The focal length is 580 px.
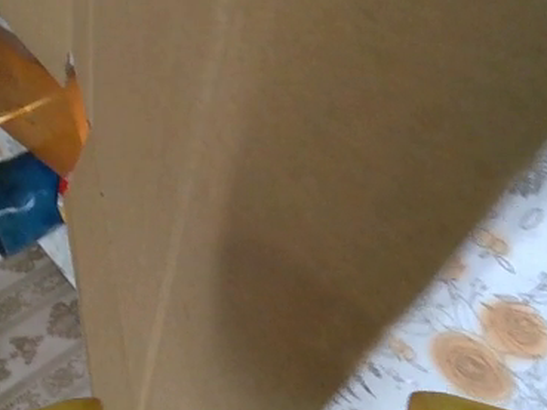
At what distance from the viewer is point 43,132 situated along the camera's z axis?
496 millimetres

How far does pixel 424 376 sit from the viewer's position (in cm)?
29.6

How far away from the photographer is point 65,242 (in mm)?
702

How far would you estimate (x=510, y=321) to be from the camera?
0.236m

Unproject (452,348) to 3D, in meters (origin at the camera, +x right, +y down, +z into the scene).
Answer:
(0.083, 0.066, 0.270)

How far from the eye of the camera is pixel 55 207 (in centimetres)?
55.4

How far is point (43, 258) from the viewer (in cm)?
90.1

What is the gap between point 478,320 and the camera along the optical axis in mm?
249

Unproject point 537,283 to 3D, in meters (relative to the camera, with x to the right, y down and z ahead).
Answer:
(0.097, 0.029, 0.217)

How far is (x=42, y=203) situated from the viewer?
0.544 meters

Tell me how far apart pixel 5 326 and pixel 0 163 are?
14.65 inches

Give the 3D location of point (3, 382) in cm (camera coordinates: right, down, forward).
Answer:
(-37.2, 24.5, 77.8)

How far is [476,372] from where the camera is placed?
0.871 ft
